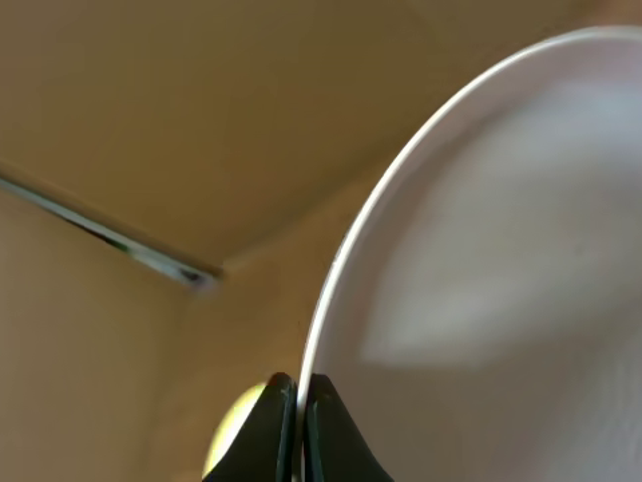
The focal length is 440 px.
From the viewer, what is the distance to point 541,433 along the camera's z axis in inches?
4.94

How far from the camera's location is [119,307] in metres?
0.82

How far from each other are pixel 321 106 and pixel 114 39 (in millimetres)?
266

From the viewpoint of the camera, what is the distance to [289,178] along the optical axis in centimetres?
68.0

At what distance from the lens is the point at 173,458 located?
0.67m

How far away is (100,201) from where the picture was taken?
0.74 metres

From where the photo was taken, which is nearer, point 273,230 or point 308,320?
point 308,320

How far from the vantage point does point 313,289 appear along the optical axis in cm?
63.7

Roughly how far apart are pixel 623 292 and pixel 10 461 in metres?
0.79

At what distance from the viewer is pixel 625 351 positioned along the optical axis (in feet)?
0.42

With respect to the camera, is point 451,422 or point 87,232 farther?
point 87,232

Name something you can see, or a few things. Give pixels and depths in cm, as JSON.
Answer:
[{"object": "white plate", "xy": [512, 255], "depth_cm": 10.9}]

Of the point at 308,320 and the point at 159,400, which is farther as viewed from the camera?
the point at 159,400

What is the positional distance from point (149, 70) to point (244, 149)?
16.4cm

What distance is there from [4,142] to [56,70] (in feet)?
0.63

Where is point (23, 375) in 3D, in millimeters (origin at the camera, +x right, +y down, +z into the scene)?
(-473, 214, 660)

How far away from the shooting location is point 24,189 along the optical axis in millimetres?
726

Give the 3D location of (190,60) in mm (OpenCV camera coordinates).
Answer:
(-162, -222, 528)
